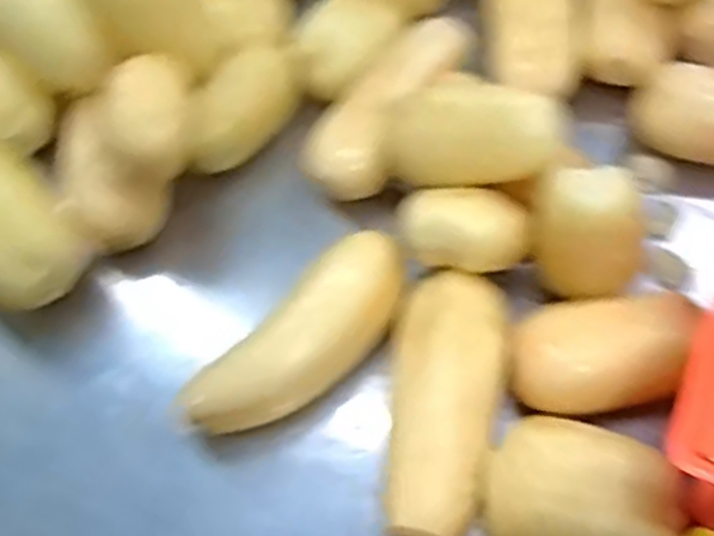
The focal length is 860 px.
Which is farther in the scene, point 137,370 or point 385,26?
point 385,26

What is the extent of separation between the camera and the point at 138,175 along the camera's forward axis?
2.130 feet

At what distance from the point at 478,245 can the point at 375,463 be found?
161 mm

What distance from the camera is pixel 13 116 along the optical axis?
71.6 centimetres

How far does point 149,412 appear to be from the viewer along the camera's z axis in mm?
639

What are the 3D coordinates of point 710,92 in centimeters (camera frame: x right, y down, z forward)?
(29.1, -14.5, 67.0)

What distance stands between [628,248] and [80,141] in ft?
1.394

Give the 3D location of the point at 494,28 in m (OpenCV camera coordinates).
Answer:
(0.119, -0.207, 0.728)

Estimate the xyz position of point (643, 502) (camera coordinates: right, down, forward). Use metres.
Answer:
(0.177, 0.144, 0.521)

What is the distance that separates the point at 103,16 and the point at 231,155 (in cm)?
13.6

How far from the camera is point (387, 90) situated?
688 millimetres

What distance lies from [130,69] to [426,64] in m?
0.227

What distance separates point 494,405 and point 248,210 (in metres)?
0.285

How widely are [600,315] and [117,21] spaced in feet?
1.351

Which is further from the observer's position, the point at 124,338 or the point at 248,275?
the point at 248,275

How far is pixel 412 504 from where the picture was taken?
542 millimetres

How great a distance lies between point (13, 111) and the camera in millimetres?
716

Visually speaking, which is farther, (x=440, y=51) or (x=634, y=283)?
(x=440, y=51)

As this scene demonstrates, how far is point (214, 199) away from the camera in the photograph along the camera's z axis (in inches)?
28.48

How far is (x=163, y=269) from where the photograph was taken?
28.10 inches

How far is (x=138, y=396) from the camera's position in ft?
2.116
